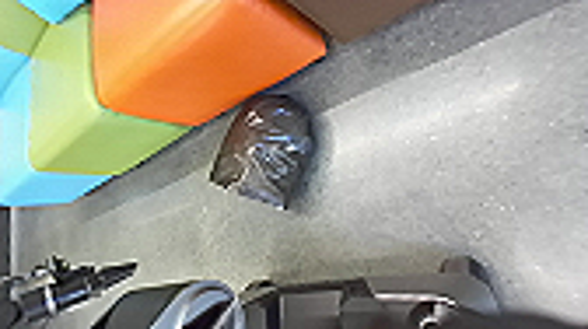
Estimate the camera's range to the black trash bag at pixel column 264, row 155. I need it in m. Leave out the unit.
0.857

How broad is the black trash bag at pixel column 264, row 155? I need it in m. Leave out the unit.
0.230

